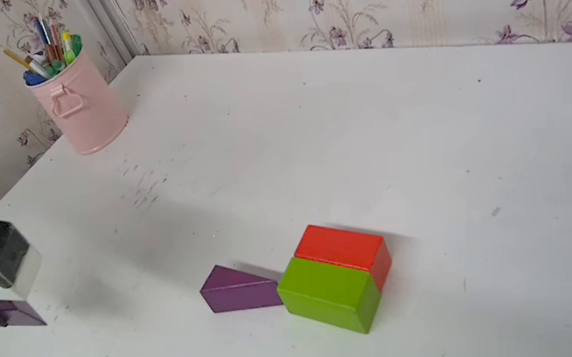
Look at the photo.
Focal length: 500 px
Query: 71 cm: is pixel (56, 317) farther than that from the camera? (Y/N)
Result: N
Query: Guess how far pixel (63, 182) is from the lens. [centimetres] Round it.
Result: approx. 63 cm
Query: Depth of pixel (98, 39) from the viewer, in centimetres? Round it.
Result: approx. 84 cm
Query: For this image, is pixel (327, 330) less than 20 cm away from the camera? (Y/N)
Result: N
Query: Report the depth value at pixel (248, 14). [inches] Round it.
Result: approx. 27 in
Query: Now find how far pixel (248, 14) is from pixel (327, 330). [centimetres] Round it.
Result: approx. 46 cm
